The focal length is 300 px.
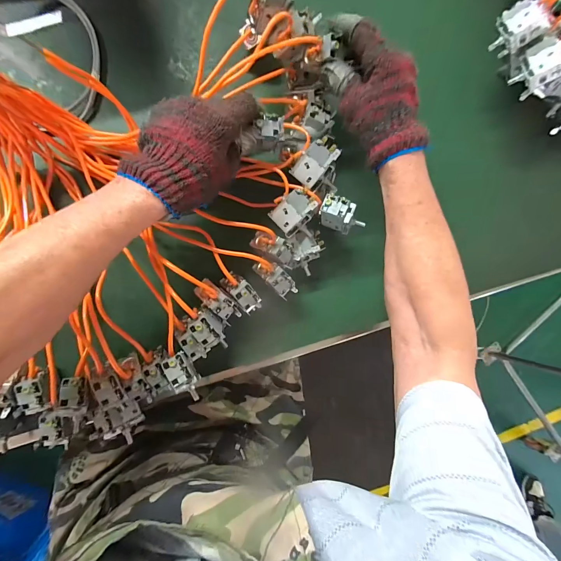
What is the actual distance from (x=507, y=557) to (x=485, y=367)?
124.7 centimetres

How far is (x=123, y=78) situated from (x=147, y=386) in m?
0.381

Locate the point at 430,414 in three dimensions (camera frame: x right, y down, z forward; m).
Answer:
(0.124, 0.111, 0.247)

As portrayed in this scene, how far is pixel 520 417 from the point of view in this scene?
118.3 centimetres

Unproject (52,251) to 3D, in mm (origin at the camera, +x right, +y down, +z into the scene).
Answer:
(-171, -22, 224)

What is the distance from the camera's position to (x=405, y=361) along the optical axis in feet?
1.025

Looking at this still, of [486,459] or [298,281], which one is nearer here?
[486,459]

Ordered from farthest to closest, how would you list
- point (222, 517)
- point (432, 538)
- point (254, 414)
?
point (254, 414) → point (222, 517) → point (432, 538)

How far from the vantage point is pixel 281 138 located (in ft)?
1.090

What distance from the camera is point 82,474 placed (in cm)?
39.5

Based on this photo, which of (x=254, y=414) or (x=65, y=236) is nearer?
(x=65, y=236)

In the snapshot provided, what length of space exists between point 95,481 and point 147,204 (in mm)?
392

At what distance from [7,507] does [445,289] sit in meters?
1.281

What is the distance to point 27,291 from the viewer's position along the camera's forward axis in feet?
0.699

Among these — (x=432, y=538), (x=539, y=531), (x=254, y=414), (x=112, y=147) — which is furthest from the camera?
(x=539, y=531)

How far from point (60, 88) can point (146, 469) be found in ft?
1.622

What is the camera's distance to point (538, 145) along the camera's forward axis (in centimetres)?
48.1

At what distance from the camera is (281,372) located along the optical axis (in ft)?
1.595

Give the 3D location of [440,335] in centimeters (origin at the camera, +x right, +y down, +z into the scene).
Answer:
(15.5, 5.3, 28.8)

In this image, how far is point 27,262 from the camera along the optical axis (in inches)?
8.41

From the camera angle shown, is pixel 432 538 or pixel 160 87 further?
pixel 160 87

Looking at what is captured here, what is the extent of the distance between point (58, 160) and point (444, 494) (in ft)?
1.659

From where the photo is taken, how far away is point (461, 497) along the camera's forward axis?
20.4 centimetres
